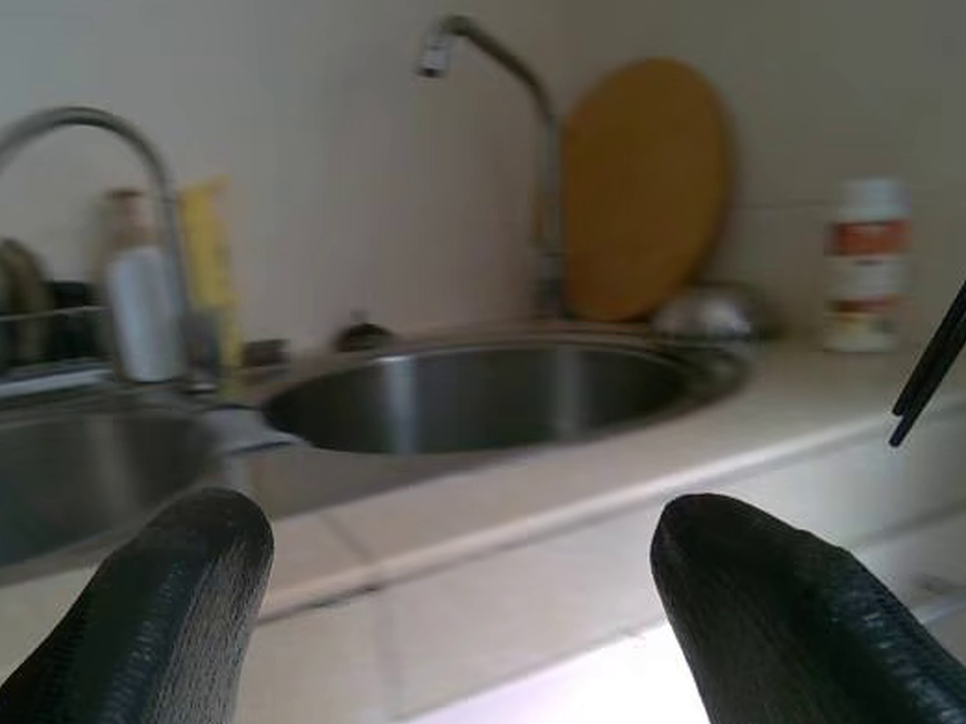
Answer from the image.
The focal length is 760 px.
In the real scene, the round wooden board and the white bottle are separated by 0.273 m, point to point.
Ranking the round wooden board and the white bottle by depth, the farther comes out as the round wooden board.
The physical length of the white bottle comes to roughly 0.134 m.
